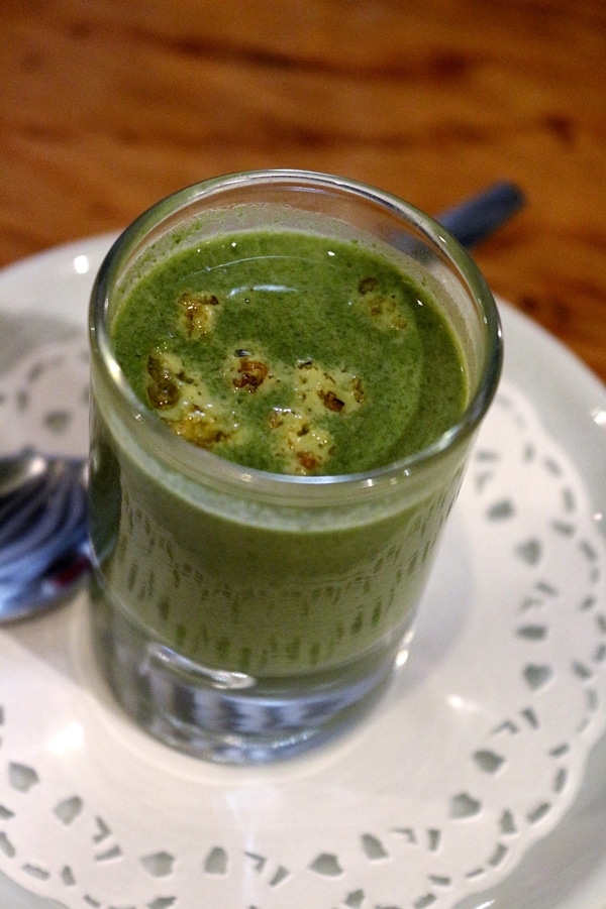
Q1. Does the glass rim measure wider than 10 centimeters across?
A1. No

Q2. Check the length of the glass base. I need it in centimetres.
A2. 3.8

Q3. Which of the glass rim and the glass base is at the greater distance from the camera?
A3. glass base

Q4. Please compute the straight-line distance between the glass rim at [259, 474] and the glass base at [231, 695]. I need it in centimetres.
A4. 4.9

